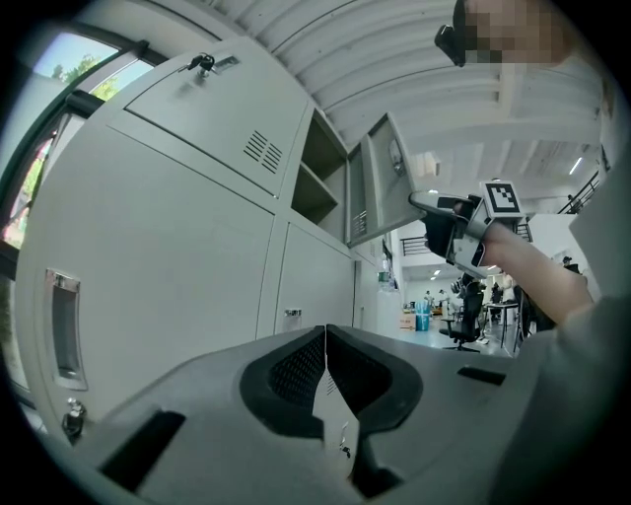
Could you tell me how far apart the surface at column 317, row 151 and the surface at column 348, row 145 really are? Use a full sentence.
Answer:
The distance from the surface at column 317, row 151 to the surface at column 348, row 145 is 135.4 cm.
In terms of distance from the camera, by what margin does the surface at column 449, row 189 exceed the surface at column 348, row 145? Use a full sentence.
Answer:
With the surface at column 348, row 145 set to zero depth, the surface at column 449, row 189 sits at 245.1 cm.
Looking at this photo, what's the depth of the surface at column 317, row 151? Use a full sentence.
Answer:
The z-distance from the camera to the surface at column 317, row 151 is 55.5 cm.
Let me know the depth of the surface at column 261, row 230. Use a full sentence.
Answer:
The distance from the camera to the surface at column 261, row 230 is 20.9 cm.
From the camera's point of view, is the surface at column 298, row 192 or the surface at column 330, row 295 farther away? Use a full sentence.
Answer:
Between the surface at column 298, row 192 and the surface at column 330, row 295, the one that lies farther from the camera is the surface at column 298, row 192.
distance from camera to the surface at column 409, row 244? Use a full sentence.
Answer:
The surface at column 409, row 244 lies at roughly 545.1 cm from the camera.
Could you tell me how far apart the surface at column 449, row 189 and the surface at column 330, row 295 really are? Use a full sentence.
Answer:
The surface at column 330, row 295 lies at a distance from the surface at column 449, row 189 of about 621.6 cm.
